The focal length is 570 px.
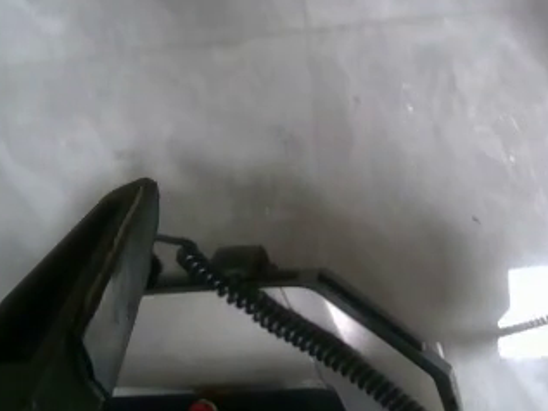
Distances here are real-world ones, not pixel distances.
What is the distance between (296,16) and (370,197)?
0.242 meters

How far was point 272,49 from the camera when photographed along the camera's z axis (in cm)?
70.2

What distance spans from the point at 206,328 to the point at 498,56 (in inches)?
18.00

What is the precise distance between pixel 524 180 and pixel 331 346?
14.00 inches

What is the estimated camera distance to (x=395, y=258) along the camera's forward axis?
717 mm

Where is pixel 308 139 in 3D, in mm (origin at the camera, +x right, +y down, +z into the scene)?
(45, -83, 711)

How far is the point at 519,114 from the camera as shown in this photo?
655mm

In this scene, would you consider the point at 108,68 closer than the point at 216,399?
No

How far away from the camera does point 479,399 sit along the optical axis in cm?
73.2

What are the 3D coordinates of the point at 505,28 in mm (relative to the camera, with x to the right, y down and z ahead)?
(274, -210, 645)

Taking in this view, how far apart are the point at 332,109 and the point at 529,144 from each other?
24.4 cm

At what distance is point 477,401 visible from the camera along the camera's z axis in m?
0.733

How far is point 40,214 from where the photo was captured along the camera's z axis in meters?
0.808

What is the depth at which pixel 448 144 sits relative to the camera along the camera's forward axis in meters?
0.677

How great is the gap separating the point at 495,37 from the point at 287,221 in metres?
0.341

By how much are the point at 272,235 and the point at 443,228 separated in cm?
22.0

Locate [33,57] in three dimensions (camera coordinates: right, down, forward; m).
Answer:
(-0.309, -0.192, 0.766)

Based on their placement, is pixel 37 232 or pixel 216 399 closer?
pixel 216 399

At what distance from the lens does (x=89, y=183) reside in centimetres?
78.4

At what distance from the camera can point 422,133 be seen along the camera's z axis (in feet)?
2.235
